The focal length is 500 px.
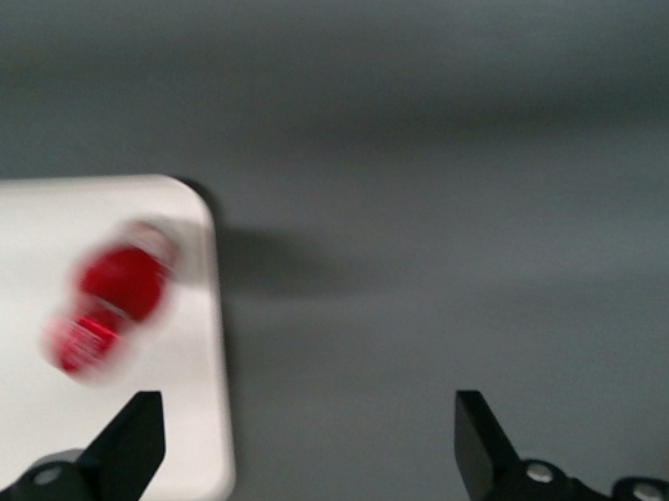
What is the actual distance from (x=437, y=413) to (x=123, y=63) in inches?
13.90

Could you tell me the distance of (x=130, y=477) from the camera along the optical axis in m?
0.120

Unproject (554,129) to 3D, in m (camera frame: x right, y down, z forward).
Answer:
(0.158, -0.088, 0.352)

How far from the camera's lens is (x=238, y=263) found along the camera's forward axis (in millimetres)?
374

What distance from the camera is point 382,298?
37.8 cm

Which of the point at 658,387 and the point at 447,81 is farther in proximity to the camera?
the point at 658,387

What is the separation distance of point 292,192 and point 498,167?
152 mm

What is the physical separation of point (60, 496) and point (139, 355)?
314 mm

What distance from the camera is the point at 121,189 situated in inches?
14.22

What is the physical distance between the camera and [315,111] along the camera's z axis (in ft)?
1.154

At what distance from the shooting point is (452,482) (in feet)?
1.337

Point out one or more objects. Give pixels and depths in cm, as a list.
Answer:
- bottle (111, 302): 26.8 cm

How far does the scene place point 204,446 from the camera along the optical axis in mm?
400

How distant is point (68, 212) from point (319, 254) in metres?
0.189

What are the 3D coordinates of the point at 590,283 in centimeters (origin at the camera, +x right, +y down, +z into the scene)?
(19.3, 2.5, 37.4)

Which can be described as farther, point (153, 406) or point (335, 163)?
point (335, 163)

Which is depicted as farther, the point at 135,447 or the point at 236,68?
the point at 236,68

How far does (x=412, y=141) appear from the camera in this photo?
13.99 inches
